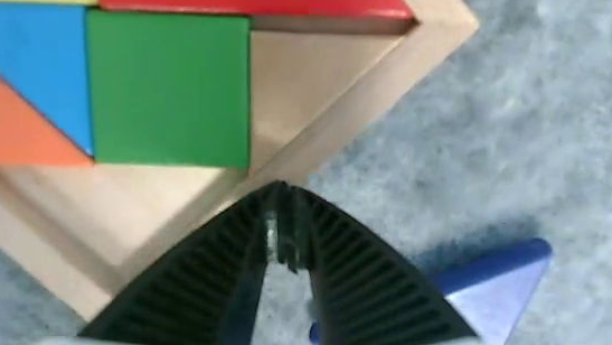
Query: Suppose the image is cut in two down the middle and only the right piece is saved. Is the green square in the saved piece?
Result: no
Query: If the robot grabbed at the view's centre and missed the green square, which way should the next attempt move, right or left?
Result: left
